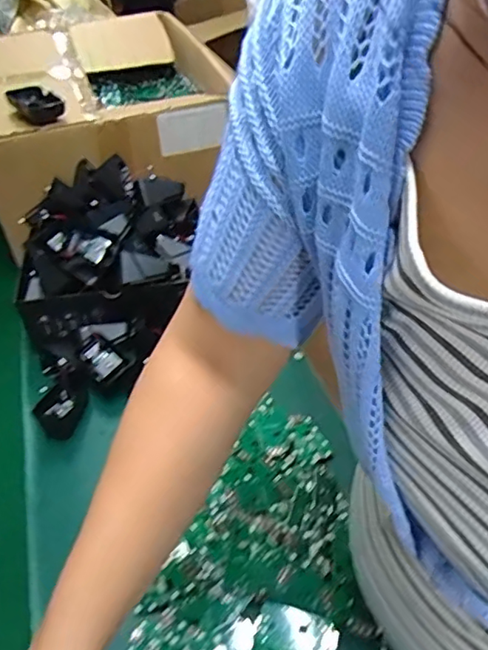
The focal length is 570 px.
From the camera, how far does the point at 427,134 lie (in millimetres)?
202

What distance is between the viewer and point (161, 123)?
79.9cm

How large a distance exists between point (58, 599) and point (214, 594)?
22.6 centimetres

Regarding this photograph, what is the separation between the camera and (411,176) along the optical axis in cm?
20.9

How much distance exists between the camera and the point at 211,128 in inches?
32.35

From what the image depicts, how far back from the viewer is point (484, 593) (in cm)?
23.9

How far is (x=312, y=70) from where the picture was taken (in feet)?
0.75

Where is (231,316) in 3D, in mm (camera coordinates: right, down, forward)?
(-7, -5, 316)

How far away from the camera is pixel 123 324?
2.351ft

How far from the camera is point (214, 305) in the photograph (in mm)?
315

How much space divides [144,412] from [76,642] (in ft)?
0.42

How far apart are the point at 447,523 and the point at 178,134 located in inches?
27.12

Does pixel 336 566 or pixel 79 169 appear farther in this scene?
pixel 79 169

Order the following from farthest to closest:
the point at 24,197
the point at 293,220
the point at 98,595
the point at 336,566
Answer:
the point at 24,197 > the point at 336,566 > the point at 98,595 > the point at 293,220

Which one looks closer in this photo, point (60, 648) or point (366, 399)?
point (366, 399)

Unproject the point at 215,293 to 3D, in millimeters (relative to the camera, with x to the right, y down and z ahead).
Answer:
(-16, -17, 313)

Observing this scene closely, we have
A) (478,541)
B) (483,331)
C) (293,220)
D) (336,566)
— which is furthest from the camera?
(336,566)

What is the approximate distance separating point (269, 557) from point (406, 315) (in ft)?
1.07

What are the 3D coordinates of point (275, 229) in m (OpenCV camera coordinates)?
(0.015, -0.046, 0.279)

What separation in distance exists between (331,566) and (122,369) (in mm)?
326

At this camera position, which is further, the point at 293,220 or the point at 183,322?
the point at 183,322

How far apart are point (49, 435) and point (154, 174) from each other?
1.228 feet

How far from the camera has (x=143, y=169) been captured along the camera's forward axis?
0.81 meters
